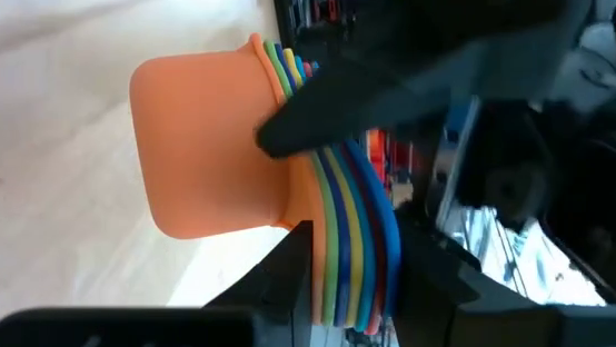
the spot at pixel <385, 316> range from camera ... 3.4 inches
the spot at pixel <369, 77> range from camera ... 3.5 inches
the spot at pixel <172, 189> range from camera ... 4.4 inches
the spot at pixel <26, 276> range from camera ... 6.3 inches
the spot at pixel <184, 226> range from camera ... 4.7 inches
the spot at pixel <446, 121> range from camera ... 5.5 inches
